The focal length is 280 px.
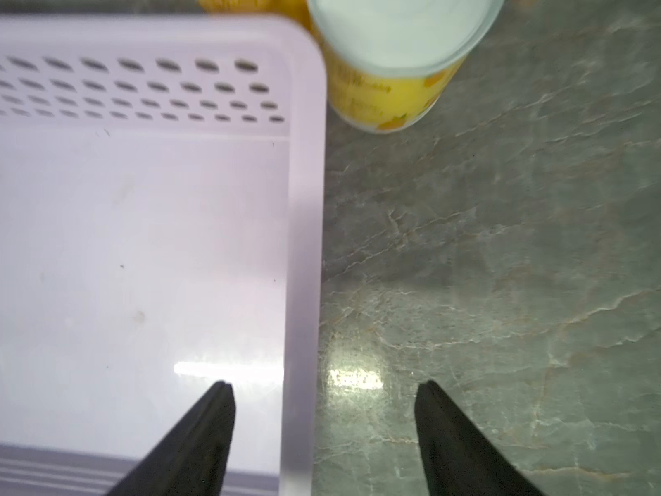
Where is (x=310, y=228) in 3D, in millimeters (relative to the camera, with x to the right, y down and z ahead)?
(-6, -6, 89)

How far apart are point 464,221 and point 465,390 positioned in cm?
9.6

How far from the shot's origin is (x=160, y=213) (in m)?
0.17

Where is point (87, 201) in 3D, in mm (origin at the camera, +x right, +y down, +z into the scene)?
(-153, -27, 169)

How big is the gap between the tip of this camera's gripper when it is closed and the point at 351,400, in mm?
91

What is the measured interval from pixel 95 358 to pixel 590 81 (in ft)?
1.11

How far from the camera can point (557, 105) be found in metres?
0.16

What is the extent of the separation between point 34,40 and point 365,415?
0.725 ft

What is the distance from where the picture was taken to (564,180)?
0.16 meters

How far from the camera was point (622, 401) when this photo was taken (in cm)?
17.1

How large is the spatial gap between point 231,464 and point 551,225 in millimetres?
239

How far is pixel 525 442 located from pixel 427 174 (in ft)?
0.53

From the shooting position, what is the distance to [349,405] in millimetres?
177

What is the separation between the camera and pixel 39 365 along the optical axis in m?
0.18

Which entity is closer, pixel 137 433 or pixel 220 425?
pixel 220 425

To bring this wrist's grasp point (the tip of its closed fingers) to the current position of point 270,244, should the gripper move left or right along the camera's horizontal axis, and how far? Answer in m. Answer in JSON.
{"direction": "left", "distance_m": 0.034}

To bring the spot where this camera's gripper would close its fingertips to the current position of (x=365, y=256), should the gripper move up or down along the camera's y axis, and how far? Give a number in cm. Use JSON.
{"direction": "up", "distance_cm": 4.4}

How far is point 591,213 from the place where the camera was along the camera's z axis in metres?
0.16

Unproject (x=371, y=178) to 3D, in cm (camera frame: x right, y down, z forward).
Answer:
(2.4, -3.9, 16.5)

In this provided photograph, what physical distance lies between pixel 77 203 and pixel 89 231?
18 mm

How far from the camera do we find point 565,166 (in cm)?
16.2

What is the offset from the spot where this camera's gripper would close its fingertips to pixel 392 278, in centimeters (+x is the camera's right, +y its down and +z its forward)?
(4.0, -3.2, 7.4)

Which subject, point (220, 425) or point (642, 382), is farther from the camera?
point (642, 382)

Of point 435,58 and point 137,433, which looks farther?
point 137,433

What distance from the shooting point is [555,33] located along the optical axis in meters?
0.16
